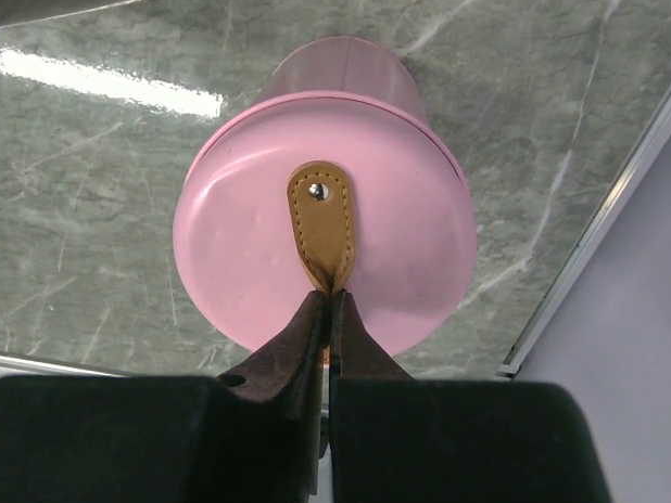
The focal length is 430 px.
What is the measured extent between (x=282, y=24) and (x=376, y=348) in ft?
0.737

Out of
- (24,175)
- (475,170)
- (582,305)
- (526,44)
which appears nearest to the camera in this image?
(526,44)

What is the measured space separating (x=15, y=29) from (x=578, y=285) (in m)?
0.448

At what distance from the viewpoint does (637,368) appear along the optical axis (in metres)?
0.305

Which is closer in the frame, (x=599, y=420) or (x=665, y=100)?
(x=665, y=100)

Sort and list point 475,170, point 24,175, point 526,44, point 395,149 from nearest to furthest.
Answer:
point 395,149 → point 526,44 → point 475,170 → point 24,175

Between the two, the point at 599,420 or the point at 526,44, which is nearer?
the point at 526,44

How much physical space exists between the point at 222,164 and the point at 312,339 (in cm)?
6.2

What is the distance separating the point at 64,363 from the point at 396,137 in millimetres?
453

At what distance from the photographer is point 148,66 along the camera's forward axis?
0.881 feet

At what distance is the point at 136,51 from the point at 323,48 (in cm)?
12.1

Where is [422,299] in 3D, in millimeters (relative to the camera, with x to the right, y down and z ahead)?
(30, 17, 147)

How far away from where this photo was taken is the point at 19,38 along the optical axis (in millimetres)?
264

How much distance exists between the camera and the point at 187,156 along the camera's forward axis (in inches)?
11.88

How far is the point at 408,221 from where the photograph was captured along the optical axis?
132mm

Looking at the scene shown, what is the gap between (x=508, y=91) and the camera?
265 mm

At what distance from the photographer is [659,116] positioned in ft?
0.885

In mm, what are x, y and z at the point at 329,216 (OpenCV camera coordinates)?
(-2, -11, 130)

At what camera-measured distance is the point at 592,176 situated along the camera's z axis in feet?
0.963

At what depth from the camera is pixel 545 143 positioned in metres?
0.282

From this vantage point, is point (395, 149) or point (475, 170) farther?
point (475, 170)

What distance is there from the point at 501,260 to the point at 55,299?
15.30 inches

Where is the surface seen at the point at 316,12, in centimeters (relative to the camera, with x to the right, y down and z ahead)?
(-1.1, -14.0, 24.6)
